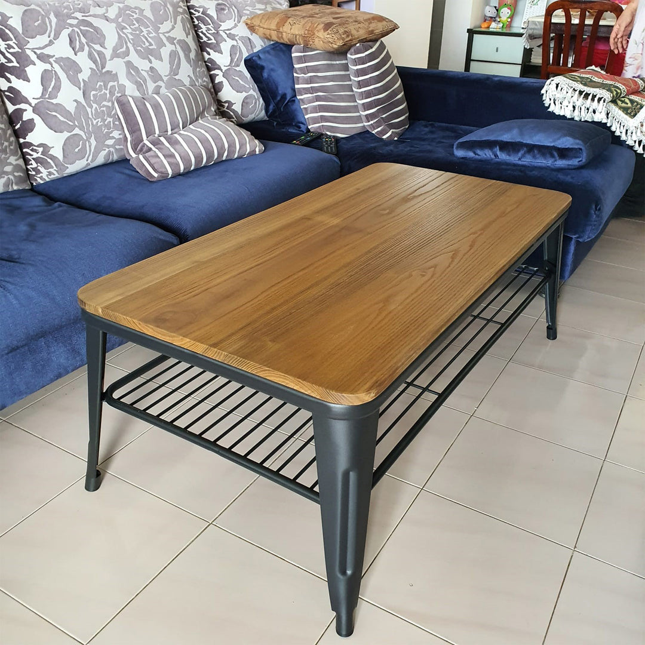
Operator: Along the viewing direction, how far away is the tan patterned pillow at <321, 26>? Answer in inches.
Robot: Estimated at 126.8 in.
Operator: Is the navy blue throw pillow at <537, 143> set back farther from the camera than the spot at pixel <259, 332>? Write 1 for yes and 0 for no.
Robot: 1
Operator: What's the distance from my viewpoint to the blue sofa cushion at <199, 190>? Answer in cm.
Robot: Estimated at 274.7 cm.
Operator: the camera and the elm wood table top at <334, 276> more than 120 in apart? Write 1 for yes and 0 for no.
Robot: 0
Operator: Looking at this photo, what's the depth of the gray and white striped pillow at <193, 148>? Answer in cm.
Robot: Estimated at 287.2 cm.
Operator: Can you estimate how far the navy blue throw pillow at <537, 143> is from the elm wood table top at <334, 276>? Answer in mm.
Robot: They're about 1156 mm apart.
